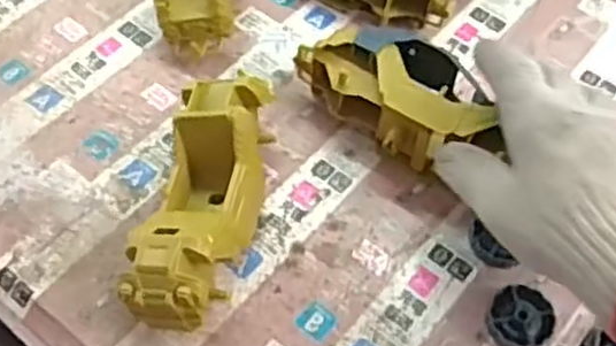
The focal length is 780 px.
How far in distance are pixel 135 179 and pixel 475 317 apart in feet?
0.77

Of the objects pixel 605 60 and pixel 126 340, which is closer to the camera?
pixel 126 340

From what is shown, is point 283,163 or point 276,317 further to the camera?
point 283,163

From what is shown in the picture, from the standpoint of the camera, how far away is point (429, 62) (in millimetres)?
539

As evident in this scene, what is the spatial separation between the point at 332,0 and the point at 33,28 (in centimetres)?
22.9

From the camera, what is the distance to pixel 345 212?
50.7 cm

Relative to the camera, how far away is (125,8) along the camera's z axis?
23.64 inches

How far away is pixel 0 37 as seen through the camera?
581 mm

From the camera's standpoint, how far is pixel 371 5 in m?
0.59

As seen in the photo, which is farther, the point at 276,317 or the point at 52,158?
the point at 52,158

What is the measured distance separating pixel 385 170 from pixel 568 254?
0.555 ft

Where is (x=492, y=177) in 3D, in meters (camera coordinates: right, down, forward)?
(0.098, 0.002, 0.422)

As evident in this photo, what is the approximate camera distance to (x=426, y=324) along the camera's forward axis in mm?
469

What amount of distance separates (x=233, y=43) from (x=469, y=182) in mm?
230

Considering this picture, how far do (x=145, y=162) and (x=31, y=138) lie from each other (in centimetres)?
8.2

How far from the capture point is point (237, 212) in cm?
45.8

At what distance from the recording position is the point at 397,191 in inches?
20.32

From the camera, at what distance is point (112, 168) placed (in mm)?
521

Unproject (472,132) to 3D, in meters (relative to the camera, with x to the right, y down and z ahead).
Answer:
(0.100, -0.024, 0.479)

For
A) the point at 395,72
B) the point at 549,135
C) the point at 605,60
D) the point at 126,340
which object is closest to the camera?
the point at 549,135

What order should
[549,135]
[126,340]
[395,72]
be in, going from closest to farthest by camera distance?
[549,135], [126,340], [395,72]

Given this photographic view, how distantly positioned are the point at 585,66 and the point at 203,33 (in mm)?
279

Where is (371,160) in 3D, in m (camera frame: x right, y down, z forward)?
(0.043, -0.008, 0.527)
